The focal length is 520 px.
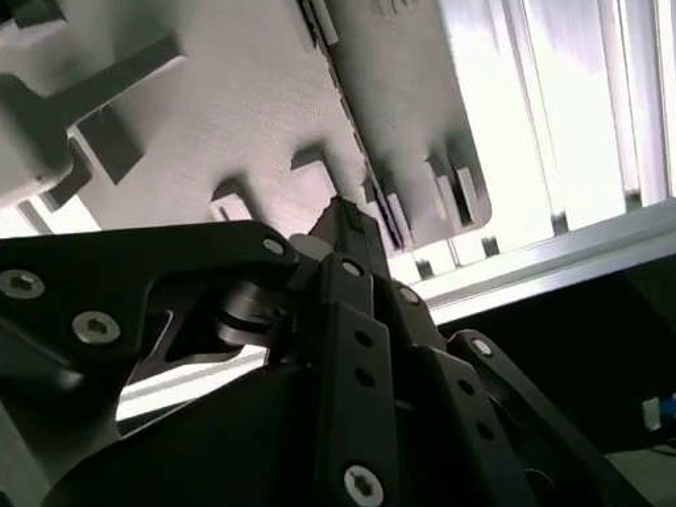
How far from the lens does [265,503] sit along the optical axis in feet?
0.211

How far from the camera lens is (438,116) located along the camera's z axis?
0.860ft

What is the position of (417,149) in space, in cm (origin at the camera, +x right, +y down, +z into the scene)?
(4.0, -5.3, 27.0)

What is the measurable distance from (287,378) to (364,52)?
0.197 metres

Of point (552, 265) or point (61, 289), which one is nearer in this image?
point (61, 289)

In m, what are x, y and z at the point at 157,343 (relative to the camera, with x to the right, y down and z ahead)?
(-0.035, 0.017, 0.098)

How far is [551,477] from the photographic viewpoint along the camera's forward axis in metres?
0.099

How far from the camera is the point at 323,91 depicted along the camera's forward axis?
25.4cm

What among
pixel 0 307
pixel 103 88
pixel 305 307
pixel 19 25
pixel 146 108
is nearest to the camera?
pixel 0 307

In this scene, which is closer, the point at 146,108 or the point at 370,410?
the point at 370,410

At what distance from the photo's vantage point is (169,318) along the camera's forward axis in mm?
100

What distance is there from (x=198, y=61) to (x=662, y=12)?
0.214 metres

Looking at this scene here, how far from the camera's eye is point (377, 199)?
0.856 ft

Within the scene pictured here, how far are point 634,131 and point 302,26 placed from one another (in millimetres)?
177

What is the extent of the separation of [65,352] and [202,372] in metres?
0.302

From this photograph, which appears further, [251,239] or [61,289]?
[251,239]

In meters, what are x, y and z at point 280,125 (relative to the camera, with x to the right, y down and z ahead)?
(-0.029, -0.064, 0.262)

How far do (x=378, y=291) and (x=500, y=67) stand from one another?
0.174m

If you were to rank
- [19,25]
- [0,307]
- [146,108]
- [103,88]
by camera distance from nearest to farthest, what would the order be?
[0,307], [103,88], [19,25], [146,108]

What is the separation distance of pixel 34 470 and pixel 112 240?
4.1cm

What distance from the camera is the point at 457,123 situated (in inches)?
10.39

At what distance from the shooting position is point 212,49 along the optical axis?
24.3 cm

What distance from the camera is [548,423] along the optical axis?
0.348 ft
